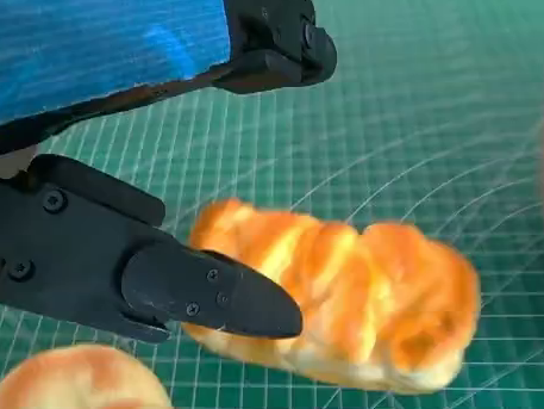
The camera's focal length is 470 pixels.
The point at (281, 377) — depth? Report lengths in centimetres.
19.0
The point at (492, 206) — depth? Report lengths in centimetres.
23.0
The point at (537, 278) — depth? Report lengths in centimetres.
20.7
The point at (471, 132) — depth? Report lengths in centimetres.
25.8
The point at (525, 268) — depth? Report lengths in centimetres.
21.0
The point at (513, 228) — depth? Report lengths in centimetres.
22.2
